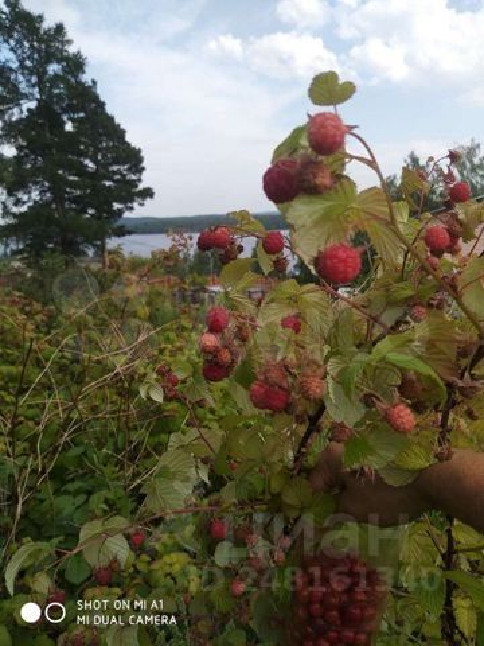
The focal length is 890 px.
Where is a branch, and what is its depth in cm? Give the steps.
Location: (307, 436)
Edges: (295, 473), (323, 401)
Apparent size = √((323 - 295)² + (473 - 401)²) = 77 px
Real size ≈ 4.6 cm
Depth = focal length × real size / apparent size = 890 × 4.6 / 77 = 53.2 cm
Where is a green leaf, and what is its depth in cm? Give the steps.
Location: (321, 218)
Edges: (296, 250), (352, 182)
Apparent size = √((352 - 296)² + (250 - 182)²) = 88 px
Real size ≈ 4.4 cm
Depth = focal length × real size / apparent size = 890 × 4.4 / 88 = 44.5 cm
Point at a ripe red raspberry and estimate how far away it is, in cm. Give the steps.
Location: (281, 181)
Edges: (276, 203), (288, 158)
Apparent size = √((288 - 276)² + (203 - 158)²) = 47 px
Real size ≈ 2.3 cm
Depth = focal length × real size / apparent size = 890 × 2.3 / 47 = 43.6 cm
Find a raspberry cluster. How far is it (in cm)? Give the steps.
Location: (222, 343)
Edges: (214, 380), (227, 310)
Apparent size = √((227 - 214)² + (380 - 310)²) = 71 px
Real size ≈ 4.4 cm
Depth = focal length × real size / apparent size = 890 × 4.4 / 71 = 55.2 cm
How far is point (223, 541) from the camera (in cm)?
60.1
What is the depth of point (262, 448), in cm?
56.9
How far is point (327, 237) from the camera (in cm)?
45.4
